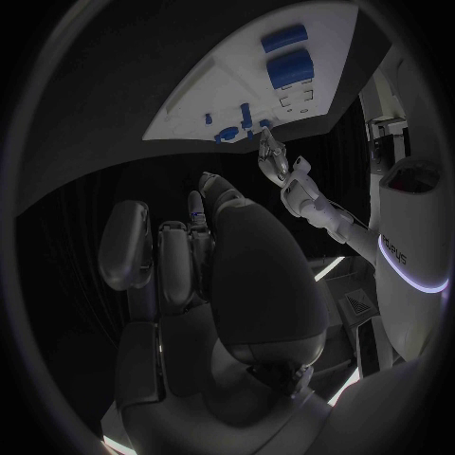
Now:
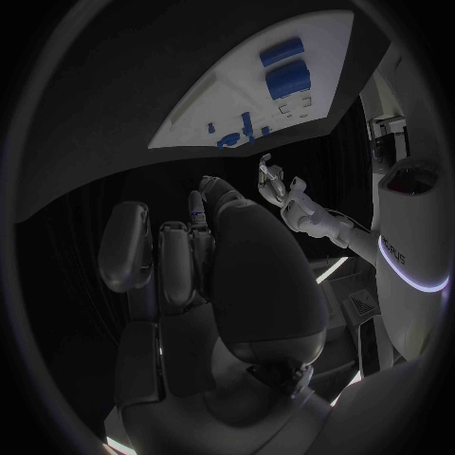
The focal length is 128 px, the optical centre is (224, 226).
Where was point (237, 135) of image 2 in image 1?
[235, 128]
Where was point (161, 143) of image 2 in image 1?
[156, 135]
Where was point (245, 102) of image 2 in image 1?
[245, 92]
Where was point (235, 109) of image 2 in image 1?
[234, 99]
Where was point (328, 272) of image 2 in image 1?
[324, 271]
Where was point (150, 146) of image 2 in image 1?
[144, 137]
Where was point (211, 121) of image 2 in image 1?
[209, 112]
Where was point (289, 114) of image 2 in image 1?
[289, 108]
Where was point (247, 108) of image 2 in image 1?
[247, 99]
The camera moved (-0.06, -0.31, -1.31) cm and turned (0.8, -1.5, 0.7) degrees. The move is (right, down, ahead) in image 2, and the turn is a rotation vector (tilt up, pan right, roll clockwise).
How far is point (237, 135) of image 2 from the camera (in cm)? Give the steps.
In image 1: (235, 128)
Lens distortion: too large to triangulate
Estimated depth ≈ 35.1 cm
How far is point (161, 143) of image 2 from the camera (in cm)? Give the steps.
In image 1: (156, 135)
Lens distortion: too large to triangulate
Estimated depth ≈ 25.4 cm
